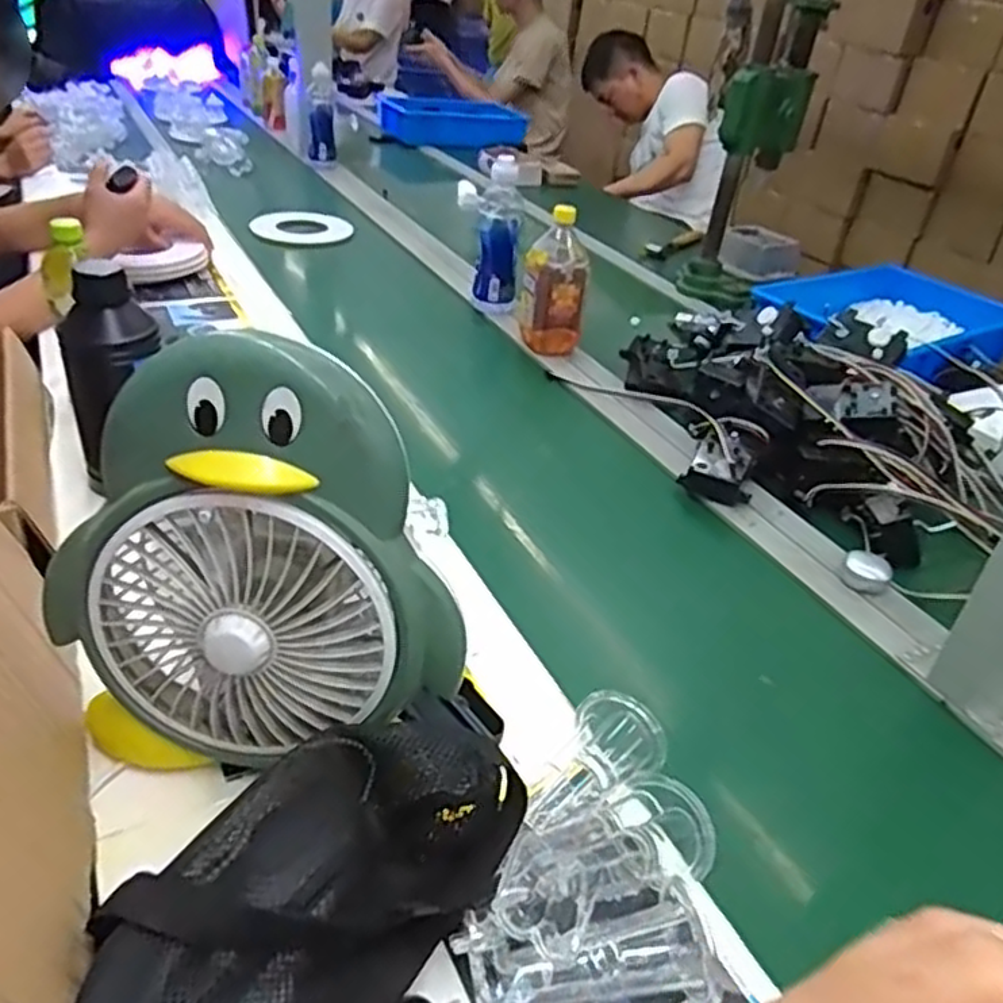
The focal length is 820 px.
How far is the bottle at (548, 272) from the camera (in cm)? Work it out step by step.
Edge pixels: (564, 204), (545, 356)
Real span ≈ 21.8 cm
Span in pixels = √((564 - 545)² + (356 - 204)²) = 153 px
Depth = focal length · real span / span in pixels = 820 · 21.8 / 153 = 116.8 cm
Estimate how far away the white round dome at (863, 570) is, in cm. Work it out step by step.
Edge pixels: (839, 573), (893, 573)
Real span ≈ 5.2 cm
Span in pixels = 893 - 839 = 54 px
Depth = focal length · real span / span in pixels = 820 · 5.2 / 54 = 79.0 cm
